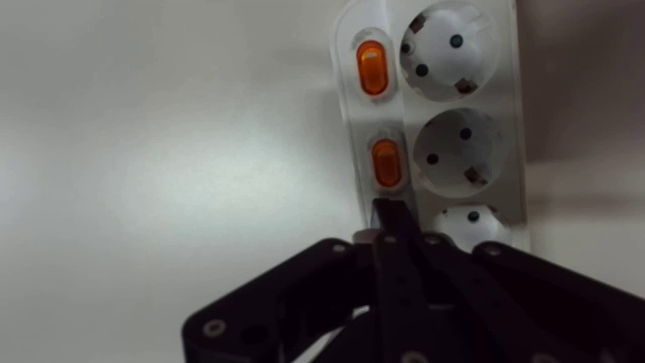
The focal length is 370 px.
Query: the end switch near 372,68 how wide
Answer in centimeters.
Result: 1.2 centimeters or so.
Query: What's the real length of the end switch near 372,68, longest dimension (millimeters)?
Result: close to 23 millimeters
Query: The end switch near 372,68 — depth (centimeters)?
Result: About 15.6 centimeters from the camera.
